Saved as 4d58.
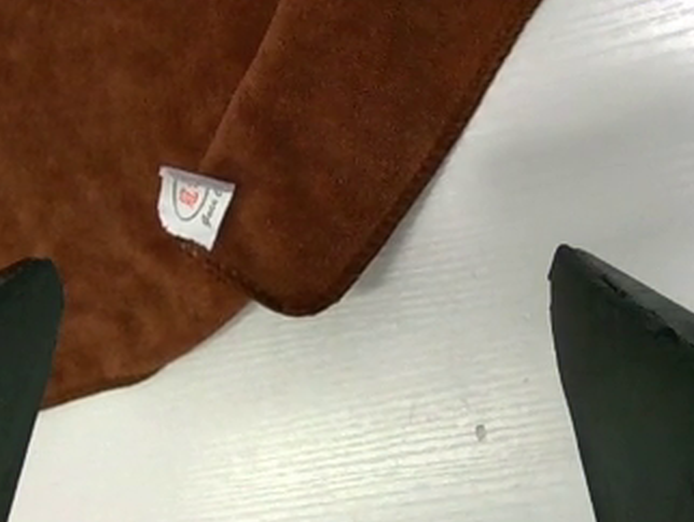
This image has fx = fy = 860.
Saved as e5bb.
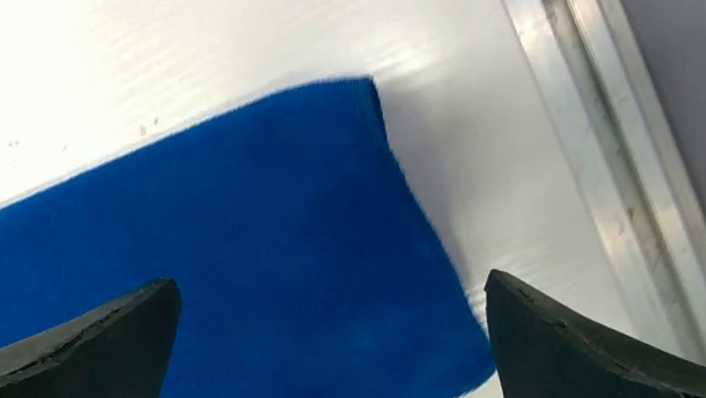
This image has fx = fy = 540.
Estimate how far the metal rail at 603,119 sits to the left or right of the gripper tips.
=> 10.5 cm right
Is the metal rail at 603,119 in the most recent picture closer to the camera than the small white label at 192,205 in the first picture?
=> Yes
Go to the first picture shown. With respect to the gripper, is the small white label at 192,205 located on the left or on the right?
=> Left
